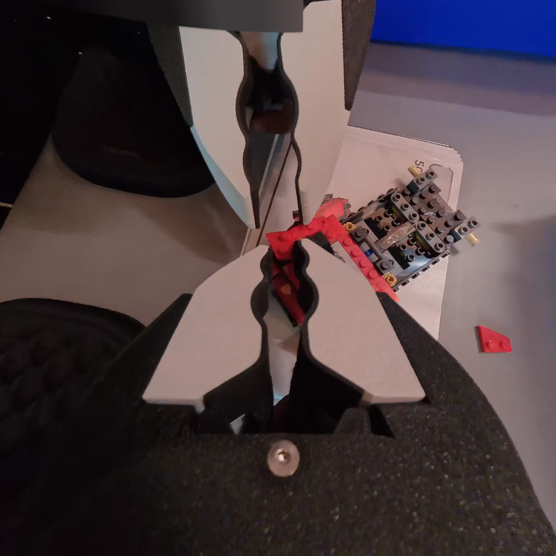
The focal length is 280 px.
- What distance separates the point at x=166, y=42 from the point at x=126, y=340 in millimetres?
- Somewhere around 144 mm.
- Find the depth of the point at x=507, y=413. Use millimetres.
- Roughly 154 mm.
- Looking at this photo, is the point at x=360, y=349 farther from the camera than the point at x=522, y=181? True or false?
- false
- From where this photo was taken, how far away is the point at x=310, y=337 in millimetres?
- Around 79 mm.
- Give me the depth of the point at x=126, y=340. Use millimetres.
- Roughly 155 mm from the viewpoint.
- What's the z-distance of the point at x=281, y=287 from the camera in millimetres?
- 149 mm or so.
